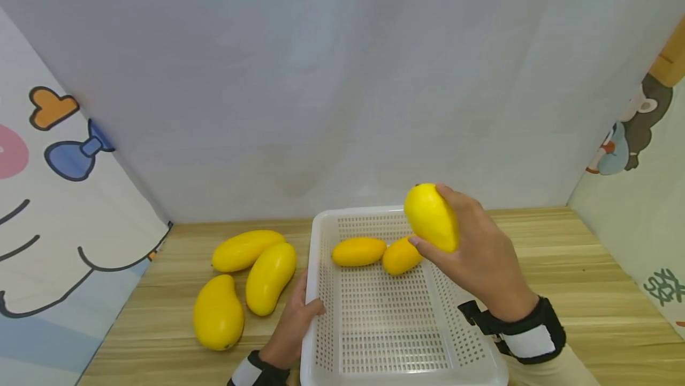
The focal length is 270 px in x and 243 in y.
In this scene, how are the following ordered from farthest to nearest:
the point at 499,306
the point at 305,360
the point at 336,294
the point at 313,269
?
1. the point at 336,294
2. the point at 313,269
3. the point at 305,360
4. the point at 499,306

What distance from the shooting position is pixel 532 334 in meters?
0.285

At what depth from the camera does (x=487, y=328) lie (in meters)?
0.319

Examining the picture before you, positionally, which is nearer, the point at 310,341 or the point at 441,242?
the point at 441,242

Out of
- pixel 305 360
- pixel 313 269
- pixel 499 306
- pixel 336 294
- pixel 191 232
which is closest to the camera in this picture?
pixel 499 306

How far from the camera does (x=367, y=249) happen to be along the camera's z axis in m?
0.559

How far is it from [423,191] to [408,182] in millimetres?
290

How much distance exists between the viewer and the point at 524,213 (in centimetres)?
68.0

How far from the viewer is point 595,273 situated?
0.535 metres

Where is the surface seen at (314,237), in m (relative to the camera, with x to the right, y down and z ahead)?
(-0.062, 0.092, 0.524)

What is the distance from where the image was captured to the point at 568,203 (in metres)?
0.670

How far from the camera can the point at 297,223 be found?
697 millimetres

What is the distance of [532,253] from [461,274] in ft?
1.258

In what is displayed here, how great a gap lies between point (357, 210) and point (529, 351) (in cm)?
36.5

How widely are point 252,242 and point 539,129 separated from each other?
0.649m

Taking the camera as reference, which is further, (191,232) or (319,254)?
(191,232)

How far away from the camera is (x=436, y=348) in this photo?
461 mm

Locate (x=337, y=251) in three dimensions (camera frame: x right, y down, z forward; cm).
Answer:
(-1.9, 13.0, 55.5)

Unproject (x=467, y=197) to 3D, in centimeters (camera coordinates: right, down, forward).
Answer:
(15.6, 0.6, 35.4)

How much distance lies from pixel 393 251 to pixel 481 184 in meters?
0.287

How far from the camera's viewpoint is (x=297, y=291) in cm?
44.4

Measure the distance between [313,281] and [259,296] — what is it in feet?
0.415

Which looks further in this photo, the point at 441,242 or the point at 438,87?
the point at 438,87
